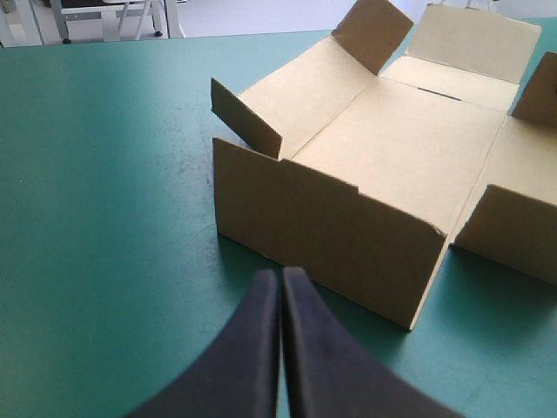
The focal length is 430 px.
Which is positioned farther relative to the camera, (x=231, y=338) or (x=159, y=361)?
(x=159, y=361)

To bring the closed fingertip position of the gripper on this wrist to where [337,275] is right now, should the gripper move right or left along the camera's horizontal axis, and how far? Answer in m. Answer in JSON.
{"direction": "right", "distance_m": 0.044}

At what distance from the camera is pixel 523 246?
1.116 ft

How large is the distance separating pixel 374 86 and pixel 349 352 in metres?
0.561

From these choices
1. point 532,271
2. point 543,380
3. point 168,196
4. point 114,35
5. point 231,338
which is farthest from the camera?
point 114,35

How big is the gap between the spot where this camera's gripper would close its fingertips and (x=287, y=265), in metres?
0.233

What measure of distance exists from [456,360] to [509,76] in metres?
0.421

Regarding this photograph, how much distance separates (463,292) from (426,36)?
15.86 inches

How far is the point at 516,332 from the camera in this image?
0.317 m

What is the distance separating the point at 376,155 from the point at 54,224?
12.84 inches

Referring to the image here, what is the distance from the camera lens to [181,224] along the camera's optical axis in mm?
393

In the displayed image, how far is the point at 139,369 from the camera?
0.286 m

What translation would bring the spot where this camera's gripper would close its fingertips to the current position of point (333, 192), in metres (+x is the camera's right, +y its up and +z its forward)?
(0.036, 0.029, 0.152)

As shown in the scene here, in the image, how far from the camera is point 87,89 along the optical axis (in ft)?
1.934

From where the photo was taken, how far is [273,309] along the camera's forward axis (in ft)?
0.309

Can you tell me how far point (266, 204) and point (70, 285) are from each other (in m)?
0.167

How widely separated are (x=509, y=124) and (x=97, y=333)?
50.6cm

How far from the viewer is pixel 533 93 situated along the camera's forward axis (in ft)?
1.686

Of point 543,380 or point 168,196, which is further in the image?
point 168,196

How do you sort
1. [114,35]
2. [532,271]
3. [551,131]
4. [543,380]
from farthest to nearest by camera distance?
1. [114,35]
2. [551,131]
3. [532,271]
4. [543,380]

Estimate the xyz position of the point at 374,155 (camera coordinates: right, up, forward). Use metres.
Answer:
(0.109, 0.035, 0.471)

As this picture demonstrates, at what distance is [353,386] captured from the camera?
0.065 meters

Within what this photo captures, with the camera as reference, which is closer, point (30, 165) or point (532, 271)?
point (532, 271)

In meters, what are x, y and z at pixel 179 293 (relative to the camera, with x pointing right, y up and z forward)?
(-0.074, -0.082, 0.334)

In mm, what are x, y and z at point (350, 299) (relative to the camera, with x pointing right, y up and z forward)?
(57, -84, 326)

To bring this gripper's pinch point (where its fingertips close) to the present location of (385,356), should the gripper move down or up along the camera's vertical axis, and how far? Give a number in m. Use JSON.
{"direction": "down", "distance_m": 0.085}

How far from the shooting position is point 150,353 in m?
0.295
